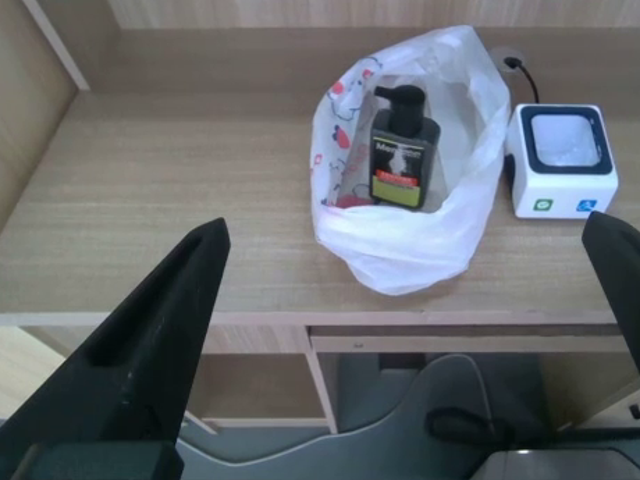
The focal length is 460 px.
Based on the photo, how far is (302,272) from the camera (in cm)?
44.5

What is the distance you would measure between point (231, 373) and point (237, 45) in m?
0.643

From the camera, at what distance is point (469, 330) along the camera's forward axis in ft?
1.556

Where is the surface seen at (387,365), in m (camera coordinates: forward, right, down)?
(1.076, 0.162, 0.299)

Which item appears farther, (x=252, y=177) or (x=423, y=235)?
(x=252, y=177)

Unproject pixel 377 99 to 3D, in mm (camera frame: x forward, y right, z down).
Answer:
(560, 71, -170)

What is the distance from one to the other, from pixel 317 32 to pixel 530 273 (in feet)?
1.512

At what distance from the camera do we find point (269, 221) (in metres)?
0.483

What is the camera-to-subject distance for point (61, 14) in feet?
1.892

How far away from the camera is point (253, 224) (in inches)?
18.95

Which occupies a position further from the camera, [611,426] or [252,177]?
[611,426]

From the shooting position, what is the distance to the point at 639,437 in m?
0.986

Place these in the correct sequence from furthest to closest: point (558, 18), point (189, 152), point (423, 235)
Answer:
point (558, 18)
point (189, 152)
point (423, 235)

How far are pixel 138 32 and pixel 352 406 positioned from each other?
827 mm

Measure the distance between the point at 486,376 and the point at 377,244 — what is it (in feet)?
2.645

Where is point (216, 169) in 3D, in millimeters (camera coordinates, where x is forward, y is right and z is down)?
(532, -115, -79)

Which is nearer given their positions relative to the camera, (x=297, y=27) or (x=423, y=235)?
(x=423, y=235)

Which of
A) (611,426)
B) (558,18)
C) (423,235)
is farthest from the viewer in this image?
(611,426)

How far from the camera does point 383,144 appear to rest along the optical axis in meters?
0.421

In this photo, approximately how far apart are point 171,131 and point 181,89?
0.079 meters

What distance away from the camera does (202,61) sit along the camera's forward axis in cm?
65.2

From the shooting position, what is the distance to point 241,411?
3.093 ft

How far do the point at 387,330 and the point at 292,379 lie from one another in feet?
1.768
